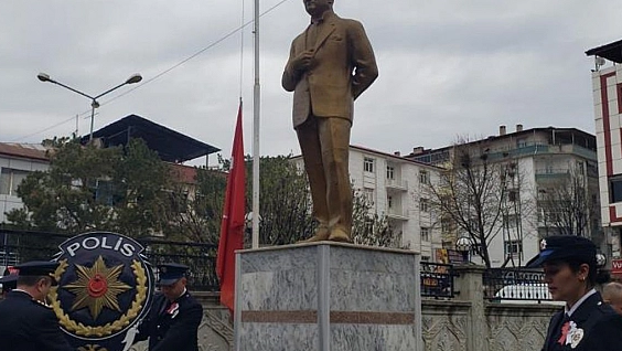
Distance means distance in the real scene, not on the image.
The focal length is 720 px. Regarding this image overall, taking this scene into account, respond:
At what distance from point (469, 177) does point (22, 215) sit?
2169 centimetres

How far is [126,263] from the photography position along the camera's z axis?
251 inches

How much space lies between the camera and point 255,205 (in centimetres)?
1163

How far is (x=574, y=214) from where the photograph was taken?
134 ft

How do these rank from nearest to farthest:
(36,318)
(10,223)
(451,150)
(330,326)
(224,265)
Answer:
1. (36,318)
2. (330,326)
3. (224,265)
4. (10,223)
5. (451,150)

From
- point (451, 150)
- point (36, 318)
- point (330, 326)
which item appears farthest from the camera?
point (451, 150)

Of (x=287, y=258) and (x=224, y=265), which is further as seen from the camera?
(x=224, y=265)

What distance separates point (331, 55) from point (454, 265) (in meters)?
8.40

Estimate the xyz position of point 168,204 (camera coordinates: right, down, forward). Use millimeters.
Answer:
(-4465, 914, 22578)

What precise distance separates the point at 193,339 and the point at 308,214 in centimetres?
1362

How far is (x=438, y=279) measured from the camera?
13.8 meters

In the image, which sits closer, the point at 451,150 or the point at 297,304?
the point at 297,304

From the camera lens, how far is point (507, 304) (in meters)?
14.8

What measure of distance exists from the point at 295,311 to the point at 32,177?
20.0 meters

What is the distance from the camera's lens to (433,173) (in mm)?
56309

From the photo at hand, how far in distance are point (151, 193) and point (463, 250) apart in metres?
11.8

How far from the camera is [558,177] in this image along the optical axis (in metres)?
46.5

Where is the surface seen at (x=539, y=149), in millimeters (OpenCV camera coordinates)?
(15688, -1778, 48643)

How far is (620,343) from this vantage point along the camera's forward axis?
9.11 ft

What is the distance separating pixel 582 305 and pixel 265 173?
745 inches

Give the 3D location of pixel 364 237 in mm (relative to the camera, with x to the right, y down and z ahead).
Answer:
(1623, 1889, 21676)

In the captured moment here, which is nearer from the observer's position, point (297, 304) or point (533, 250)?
point (297, 304)

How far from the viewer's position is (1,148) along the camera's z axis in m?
37.6
